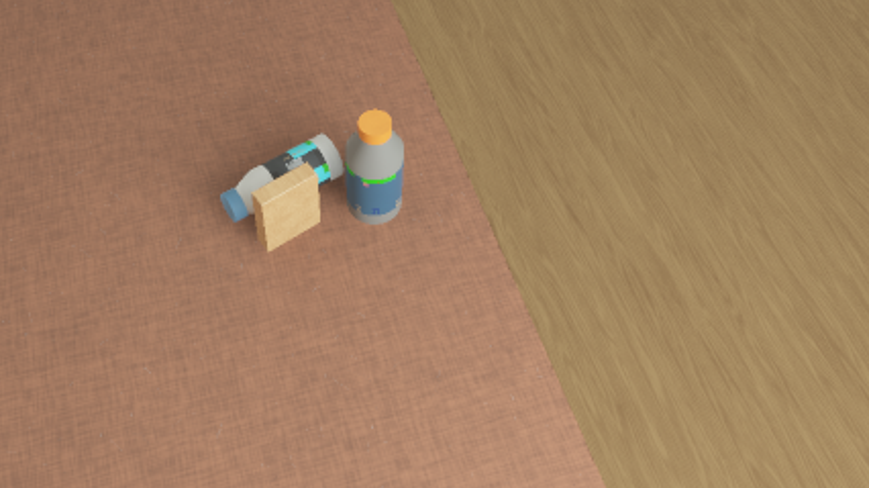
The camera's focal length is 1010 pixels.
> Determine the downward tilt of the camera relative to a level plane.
Roughly 57°
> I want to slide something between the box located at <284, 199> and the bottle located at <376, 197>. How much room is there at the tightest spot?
Roughly 3 centimetres
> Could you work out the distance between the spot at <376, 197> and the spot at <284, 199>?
Roughly 9 centimetres
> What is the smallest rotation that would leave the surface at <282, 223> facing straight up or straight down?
Roughly 90°
